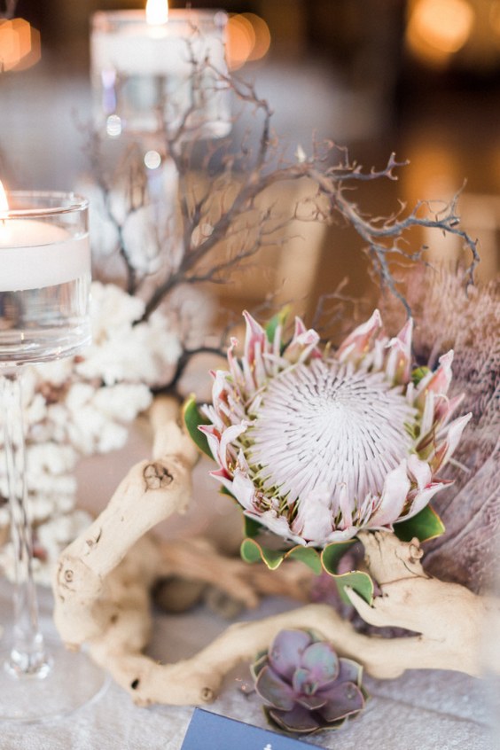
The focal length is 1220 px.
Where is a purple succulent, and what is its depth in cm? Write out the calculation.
Pixel: (307, 683)
Opposite edges: (259, 658), (359, 711)
Span in the image = sqrt((359 - 259)**2 + (711 - 658)**2) = 113 px
Physical span ~ 5.6 cm
Depth = focal length * physical span / span in the image = 1220 * 5.6 / 113 = 60.5 cm
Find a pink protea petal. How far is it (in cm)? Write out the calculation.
Pixel: (400, 355)
Opposite edges: (395, 382), (409, 318)
Span in the image = sqrt((409 - 395)**2 + (382 - 318)**2) = 66 px
Physical span ~ 3.2 cm
Depth = focal length * physical span / span in the image = 1220 * 3.2 / 66 = 59.2 cm
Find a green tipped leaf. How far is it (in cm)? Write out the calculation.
Pixel: (346, 578)
Opposite edges: (327, 545), (370, 604)
Span in the image = sqrt((370 - 327)**2 + (604 - 545)**2) = 73 px
Physical span ~ 3.4 cm
Depth = focal length * physical span / span in the image = 1220 * 3.4 / 73 = 56.8 cm
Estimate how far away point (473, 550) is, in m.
0.602
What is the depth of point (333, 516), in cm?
56.0
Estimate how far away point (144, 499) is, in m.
0.601
